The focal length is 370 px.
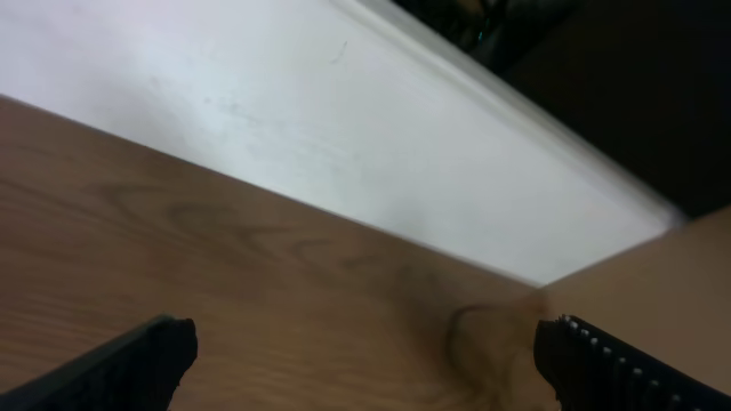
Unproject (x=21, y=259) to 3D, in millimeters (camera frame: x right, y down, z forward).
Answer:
(-401, 62, 424)

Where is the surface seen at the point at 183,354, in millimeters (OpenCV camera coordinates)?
(-48, 39, 96)

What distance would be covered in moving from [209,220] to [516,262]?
0.749 metres

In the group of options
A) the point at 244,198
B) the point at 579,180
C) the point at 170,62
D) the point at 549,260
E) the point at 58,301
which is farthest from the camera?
the point at 549,260

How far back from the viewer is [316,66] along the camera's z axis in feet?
1.609

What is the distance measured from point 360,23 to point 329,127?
16.7 centimetres

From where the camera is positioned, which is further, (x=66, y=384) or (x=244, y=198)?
(x=244, y=198)

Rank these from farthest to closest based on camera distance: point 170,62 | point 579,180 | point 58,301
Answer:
point 579,180, point 170,62, point 58,301

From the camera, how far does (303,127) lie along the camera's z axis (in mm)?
571

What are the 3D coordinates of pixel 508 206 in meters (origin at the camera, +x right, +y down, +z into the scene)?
(0.290, 0.001, 0.764)

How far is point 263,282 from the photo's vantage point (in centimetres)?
58.6

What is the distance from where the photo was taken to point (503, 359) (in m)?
0.830

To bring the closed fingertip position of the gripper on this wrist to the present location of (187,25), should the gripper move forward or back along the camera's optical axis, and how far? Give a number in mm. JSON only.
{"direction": "forward", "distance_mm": 343}

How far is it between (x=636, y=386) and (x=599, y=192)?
31.27 inches

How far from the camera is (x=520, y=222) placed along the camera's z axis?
813mm

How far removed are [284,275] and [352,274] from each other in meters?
0.139

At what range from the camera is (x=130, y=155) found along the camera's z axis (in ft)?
1.853

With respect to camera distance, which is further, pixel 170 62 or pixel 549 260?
pixel 549 260

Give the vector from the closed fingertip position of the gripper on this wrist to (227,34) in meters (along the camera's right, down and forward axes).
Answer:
(-0.171, -0.243, 0.356)

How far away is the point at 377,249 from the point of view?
0.778m

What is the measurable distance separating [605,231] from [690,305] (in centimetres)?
22.3

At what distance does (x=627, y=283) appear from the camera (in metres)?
0.916

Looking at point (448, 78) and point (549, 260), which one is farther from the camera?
point (549, 260)

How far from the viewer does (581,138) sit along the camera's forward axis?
702mm

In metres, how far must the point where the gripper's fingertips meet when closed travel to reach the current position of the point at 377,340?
0.599

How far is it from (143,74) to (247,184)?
239 millimetres

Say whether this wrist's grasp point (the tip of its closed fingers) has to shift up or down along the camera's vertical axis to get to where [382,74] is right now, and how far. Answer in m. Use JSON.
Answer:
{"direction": "up", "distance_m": 0.213}
